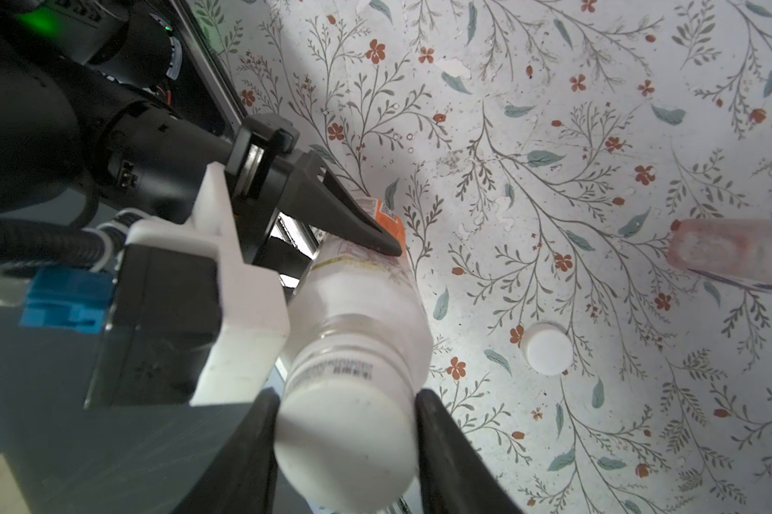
How much more must the gripper move forward for its fingers to be level with the white cap at x=545, y=344, in inches? -> 5.6 inches.
What's the camera's distance to the bottle at x=358, y=346, in inches? -> 3.6 inches.
Looking at the image, is the white cap at x=545, y=344 situated on the gripper's left or right? -> Right.
